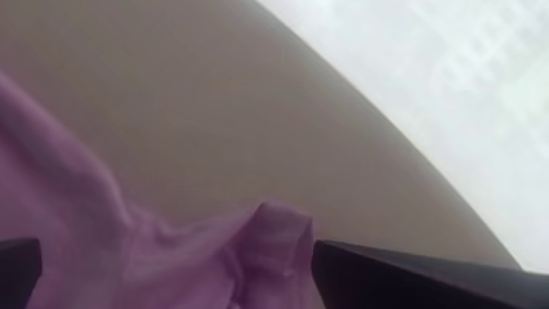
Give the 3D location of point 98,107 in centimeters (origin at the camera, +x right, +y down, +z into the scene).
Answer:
(-9.0, -2.4, 21.5)

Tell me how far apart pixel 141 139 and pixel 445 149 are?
21.6 cm

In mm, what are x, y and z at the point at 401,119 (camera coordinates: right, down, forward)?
(91, -24, 305)

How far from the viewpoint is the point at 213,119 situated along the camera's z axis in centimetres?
24.0

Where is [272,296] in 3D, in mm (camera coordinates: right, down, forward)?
(1, 60, 180)

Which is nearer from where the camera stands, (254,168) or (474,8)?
(254,168)

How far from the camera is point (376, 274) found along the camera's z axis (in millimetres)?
84

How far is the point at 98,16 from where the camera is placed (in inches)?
9.48

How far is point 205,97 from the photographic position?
244 millimetres

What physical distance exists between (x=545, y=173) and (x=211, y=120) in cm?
30.2

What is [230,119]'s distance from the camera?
0.802 feet

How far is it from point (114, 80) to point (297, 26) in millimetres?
140

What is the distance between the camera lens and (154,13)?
10.14 inches

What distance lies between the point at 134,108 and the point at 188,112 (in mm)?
30

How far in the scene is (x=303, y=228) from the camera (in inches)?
7.68

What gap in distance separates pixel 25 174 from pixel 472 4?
36.0 cm

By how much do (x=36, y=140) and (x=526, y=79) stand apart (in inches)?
14.93

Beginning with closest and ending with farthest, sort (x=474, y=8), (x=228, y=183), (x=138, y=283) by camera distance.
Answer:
(x=138, y=283)
(x=228, y=183)
(x=474, y=8)

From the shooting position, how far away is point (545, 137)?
347 mm

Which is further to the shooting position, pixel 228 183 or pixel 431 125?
pixel 431 125

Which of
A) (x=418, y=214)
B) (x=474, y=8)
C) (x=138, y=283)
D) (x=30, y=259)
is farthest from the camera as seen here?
(x=474, y=8)

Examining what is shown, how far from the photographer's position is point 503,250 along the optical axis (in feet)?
0.955
